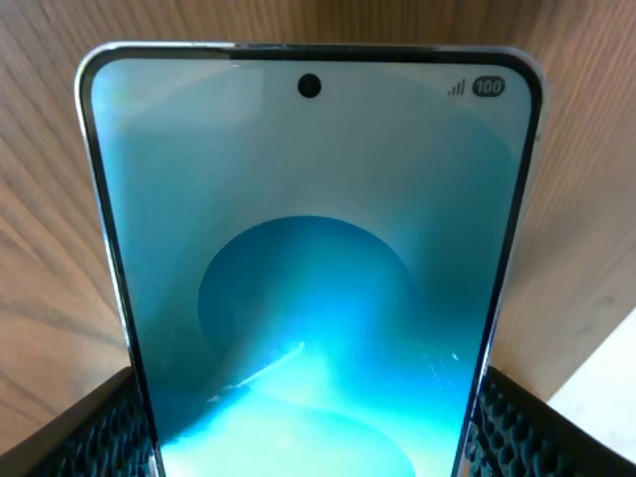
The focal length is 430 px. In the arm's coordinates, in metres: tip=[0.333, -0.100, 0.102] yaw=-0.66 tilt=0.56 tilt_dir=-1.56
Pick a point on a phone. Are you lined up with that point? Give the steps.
Phone: pixel (310, 170)
Spot straight below the gripper: (311, 391)
Gap right in the image ~ 0.007 m
Gap up in the image ~ 0.048 m
Image right, in the arm's axes = (cos(yaw), sin(yaw)) = (cos(-0.66), sin(-0.66)) = (0.790, -0.613)
Image up, in the arm's axes = (-sin(yaw), cos(yaw)) = (0.613, 0.790)
Move = gap right * image right + gap up * image up = 0.007 * (0.790, -0.613) + 0.048 * (0.613, 0.790) = (0.035, 0.034) m
New position = tip + move = (0.333, -0.100) + (0.035, 0.034) = (0.368, -0.066) m
Length of the move = sqrt(0.035**2 + 0.034**2) = 0.049 m
Lined up (within 0.02 m)? 0.049 >= 0.02, so no
